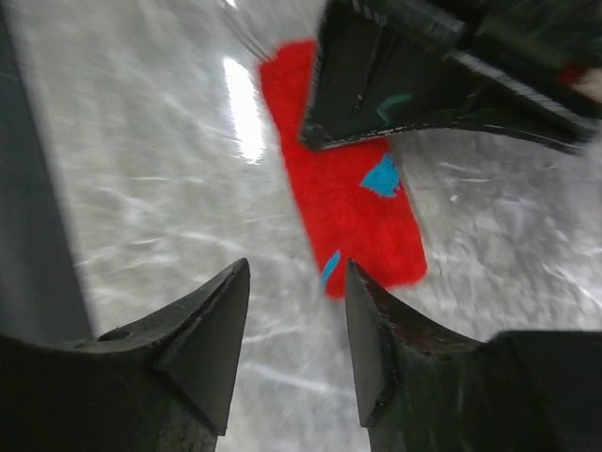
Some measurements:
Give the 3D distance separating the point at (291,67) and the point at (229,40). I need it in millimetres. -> 42
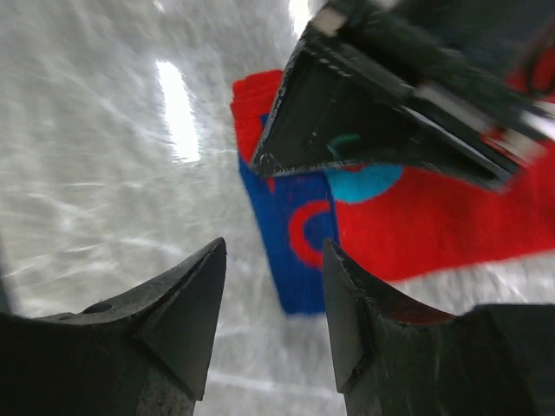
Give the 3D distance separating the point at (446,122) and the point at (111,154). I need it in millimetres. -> 191
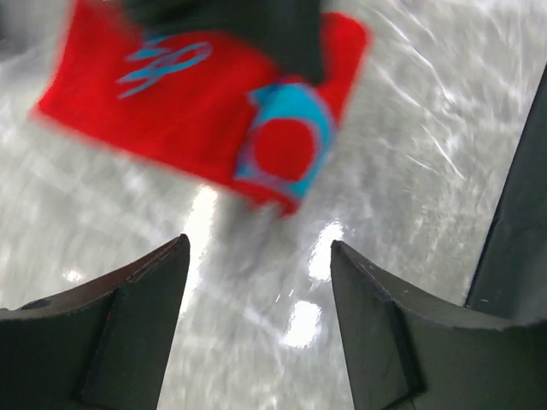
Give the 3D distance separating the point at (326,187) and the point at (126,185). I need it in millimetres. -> 145
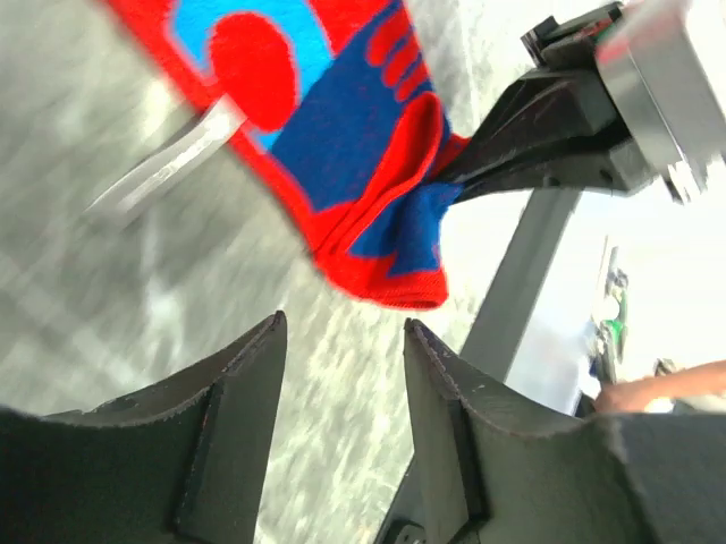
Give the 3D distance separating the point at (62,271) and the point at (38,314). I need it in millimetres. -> 15
